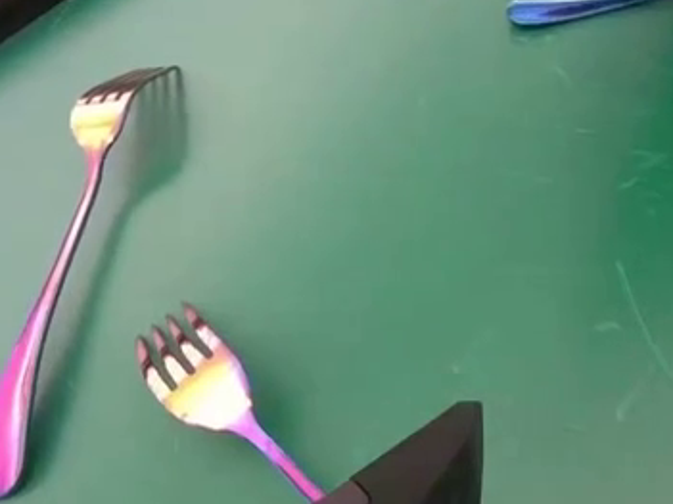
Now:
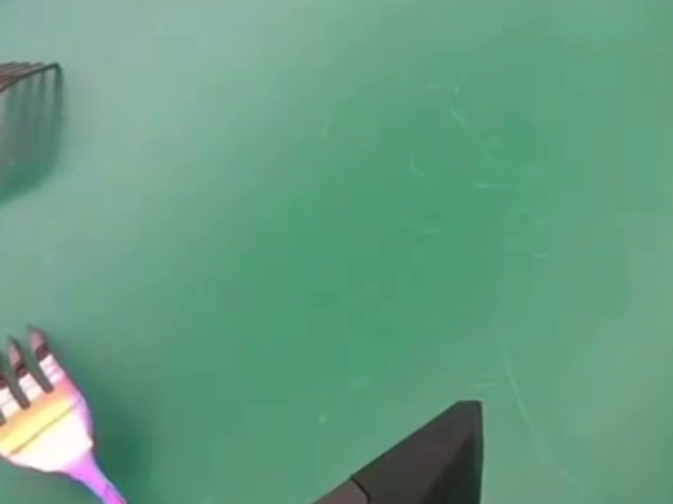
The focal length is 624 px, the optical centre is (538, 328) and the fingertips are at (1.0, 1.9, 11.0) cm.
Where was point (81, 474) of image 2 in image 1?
[245, 431]
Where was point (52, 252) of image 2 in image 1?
[195, 234]
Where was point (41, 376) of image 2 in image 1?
[201, 345]
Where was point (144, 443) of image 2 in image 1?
[298, 402]
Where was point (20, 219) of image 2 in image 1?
[164, 208]
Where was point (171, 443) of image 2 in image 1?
[320, 400]
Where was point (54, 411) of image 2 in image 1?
[216, 375]
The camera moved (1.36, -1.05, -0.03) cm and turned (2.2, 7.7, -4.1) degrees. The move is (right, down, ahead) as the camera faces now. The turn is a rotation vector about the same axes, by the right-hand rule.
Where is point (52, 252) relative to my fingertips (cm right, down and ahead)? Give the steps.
In image 1: (195, 234)
Lens distortion: small, but there's too little parallax to triangulate reliably
Depth ≈ 22.5 cm
Right of the camera ≈ -17.8 cm
Down from the camera ≈ -2.8 cm
Offset = (right, down, depth) - fingertips = (-17.8, -2.8, 22.5) - (1.0, 1.9, 11.0) = (-18.8, -4.7, 11.5) cm
Would closing now pinch that exact spot? no
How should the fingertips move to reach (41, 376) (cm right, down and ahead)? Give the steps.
In image 1: (201, 345)
Lens distortion: too large to triangulate
Depth ≈ 18.1 cm
Right of the camera ≈ -14.7 cm
Down from the camera ≈ 1.4 cm
Offset = (right, down, depth) - fingertips = (-14.7, 1.4, 18.1) - (1.0, 1.9, 11.0) = (-15.7, -0.5, 7.1) cm
Would closing now pinch that exact spot? no
